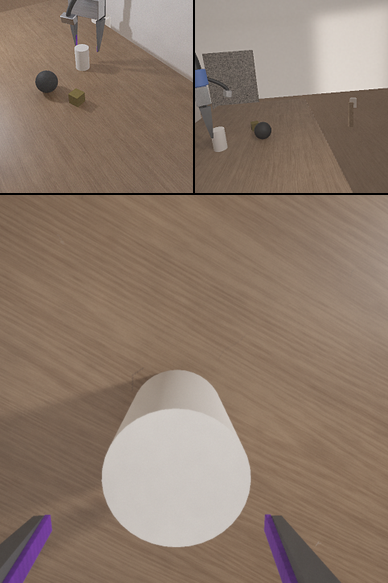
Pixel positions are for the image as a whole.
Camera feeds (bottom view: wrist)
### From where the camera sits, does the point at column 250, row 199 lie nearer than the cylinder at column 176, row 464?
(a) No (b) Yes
a

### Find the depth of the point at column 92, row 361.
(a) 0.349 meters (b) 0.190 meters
b

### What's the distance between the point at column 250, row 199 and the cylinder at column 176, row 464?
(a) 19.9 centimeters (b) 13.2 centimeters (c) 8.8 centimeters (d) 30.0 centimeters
b

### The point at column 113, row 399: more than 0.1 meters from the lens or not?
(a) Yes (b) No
a

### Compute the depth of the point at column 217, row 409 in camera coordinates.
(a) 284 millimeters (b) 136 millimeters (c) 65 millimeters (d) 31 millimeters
b

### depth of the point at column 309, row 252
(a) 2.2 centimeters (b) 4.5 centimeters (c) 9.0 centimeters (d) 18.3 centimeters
d

